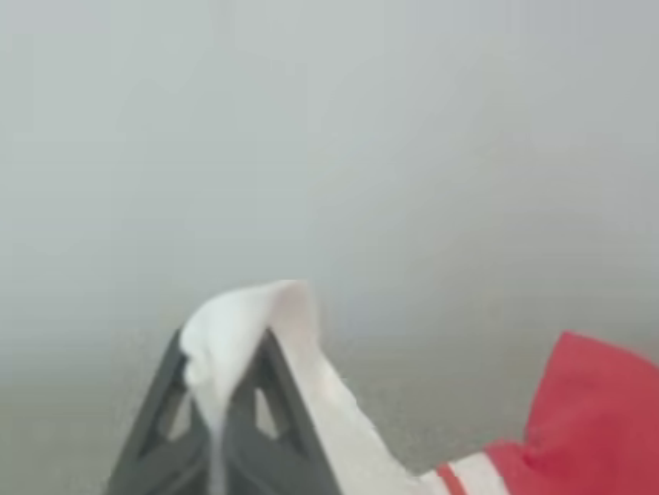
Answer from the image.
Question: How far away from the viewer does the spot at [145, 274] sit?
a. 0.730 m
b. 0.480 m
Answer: b

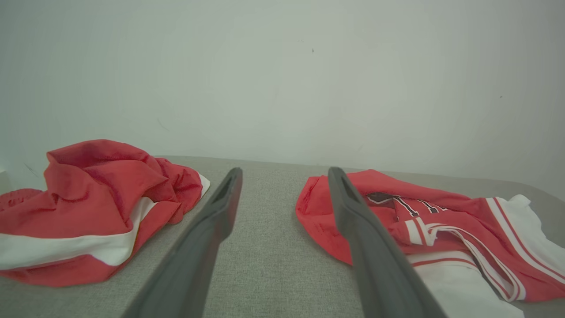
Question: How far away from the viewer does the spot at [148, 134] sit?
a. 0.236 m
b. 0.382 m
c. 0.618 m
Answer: c

